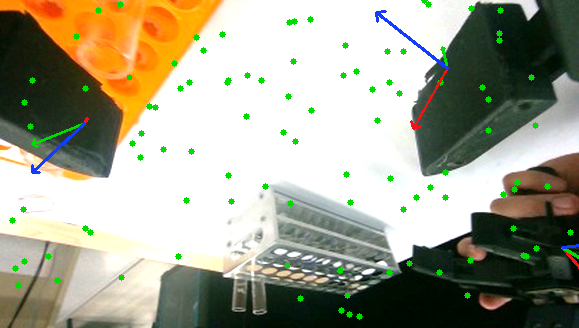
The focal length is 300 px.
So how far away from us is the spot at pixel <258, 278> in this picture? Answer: around 0.370 m
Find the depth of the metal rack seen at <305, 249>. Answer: around 0.328 m
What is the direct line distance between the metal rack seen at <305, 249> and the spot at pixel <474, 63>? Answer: around 0.291 m
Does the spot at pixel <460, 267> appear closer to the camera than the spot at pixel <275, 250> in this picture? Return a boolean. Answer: true
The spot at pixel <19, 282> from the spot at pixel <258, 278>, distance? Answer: around 1.320 m
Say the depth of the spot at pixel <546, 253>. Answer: around 0.188 m
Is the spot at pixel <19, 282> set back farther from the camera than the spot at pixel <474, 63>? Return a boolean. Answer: true
